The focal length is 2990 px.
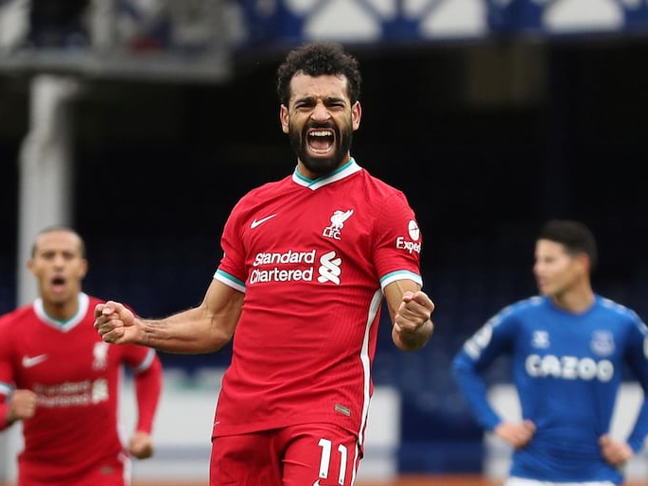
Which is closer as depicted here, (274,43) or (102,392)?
(102,392)

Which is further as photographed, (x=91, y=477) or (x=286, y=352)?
(x=91, y=477)

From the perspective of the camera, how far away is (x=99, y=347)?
14.4m

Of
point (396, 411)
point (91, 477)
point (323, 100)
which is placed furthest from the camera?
point (396, 411)

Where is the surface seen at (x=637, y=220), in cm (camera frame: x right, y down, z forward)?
(378, -27, 3600)

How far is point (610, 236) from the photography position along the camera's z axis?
35715 mm

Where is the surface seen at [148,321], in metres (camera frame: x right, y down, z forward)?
(-0.58, 0.26, 9.81)

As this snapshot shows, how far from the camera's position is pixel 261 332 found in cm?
958

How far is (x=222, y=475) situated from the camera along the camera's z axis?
9.44m

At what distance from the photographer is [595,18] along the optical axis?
91.3 ft

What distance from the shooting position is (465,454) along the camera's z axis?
89.7ft

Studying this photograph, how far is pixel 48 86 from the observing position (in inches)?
1149

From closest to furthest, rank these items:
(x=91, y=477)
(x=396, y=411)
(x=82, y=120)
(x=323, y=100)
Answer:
(x=323, y=100) → (x=91, y=477) → (x=396, y=411) → (x=82, y=120)

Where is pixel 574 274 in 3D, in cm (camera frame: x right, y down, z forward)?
(121, 15, 1444)

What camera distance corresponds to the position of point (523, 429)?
542 inches

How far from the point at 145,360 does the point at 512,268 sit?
20.5 metres

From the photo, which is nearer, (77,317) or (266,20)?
(77,317)

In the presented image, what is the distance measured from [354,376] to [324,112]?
86 cm

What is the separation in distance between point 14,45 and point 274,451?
61.1ft

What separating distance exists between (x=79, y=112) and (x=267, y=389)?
2912 centimetres

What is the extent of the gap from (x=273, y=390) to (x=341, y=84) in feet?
3.24

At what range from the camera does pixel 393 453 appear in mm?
27406

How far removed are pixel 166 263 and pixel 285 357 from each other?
27156 mm
